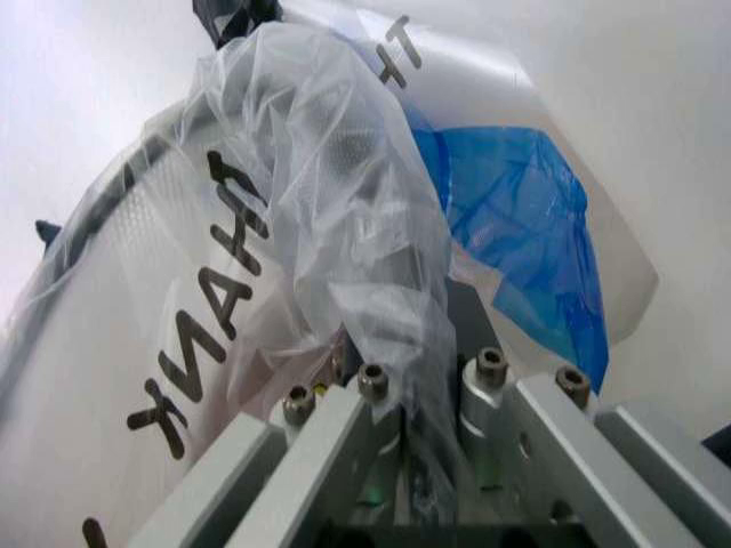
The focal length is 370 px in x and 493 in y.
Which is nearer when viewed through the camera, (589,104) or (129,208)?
(129,208)

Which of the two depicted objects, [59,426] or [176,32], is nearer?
[59,426]

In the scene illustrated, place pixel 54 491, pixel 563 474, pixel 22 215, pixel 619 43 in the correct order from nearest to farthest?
1. pixel 563 474
2. pixel 54 491
3. pixel 619 43
4. pixel 22 215

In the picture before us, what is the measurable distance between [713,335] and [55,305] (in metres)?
0.480

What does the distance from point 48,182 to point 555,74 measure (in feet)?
1.694

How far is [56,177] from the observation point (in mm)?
403

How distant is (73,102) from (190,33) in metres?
0.147

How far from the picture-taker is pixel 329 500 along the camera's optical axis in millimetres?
67

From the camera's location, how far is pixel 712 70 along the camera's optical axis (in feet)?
0.893

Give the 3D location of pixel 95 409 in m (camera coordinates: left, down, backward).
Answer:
(0.124, 0.047, -0.171)

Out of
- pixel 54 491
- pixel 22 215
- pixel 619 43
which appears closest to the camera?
pixel 54 491

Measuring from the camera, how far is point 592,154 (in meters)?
0.302

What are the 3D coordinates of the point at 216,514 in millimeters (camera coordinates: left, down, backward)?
(25, 31, -63)

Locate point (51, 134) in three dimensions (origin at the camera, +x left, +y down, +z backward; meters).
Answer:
(0.328, -0.113, -0.390)

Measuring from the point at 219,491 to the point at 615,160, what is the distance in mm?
346

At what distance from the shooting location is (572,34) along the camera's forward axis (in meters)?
0.282

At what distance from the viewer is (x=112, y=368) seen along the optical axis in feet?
0.571

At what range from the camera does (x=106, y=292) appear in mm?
174

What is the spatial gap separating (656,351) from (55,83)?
61.6 centimetres

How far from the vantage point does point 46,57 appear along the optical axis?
0.365 meters

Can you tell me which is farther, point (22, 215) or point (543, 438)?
point (22, 215)

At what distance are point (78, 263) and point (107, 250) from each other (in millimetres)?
13

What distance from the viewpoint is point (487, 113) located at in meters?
0.257
